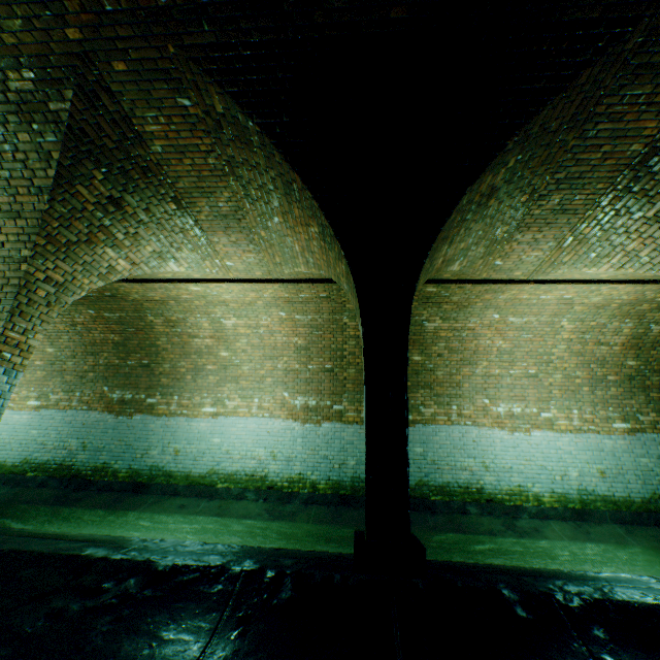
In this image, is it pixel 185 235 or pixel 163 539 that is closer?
pixel 163 539

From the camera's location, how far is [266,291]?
23.4ft

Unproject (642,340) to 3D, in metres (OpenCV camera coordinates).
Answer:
(7.26, 0.25, 7.66)

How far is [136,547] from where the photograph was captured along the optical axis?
3.31 metres

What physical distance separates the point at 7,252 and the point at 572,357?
1080 centimetres

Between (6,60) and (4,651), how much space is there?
16.1 feet

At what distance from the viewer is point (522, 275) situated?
6.32 metres

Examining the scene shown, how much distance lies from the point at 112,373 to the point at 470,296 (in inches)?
369

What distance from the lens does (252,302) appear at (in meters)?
7.86

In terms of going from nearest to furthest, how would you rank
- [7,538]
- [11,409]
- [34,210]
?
[7,538]
[34,210]
[11,409]

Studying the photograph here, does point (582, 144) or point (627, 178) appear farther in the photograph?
point (627, 178)

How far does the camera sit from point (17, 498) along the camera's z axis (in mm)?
7609

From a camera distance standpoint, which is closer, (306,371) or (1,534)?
(1,534)

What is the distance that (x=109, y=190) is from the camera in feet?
14.4

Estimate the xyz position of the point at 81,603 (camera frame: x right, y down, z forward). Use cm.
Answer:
(-188, 208, 251)

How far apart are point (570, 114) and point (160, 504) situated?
382 inches

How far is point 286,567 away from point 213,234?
485cm

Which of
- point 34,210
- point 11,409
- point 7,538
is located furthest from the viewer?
point 11,409

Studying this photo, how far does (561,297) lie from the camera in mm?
6781

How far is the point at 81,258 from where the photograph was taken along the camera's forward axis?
480 centimetres

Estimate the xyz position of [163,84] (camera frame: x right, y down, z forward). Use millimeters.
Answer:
(-1701, -2513, 3371)

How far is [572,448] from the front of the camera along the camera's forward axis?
764 cm

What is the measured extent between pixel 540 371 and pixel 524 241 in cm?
415
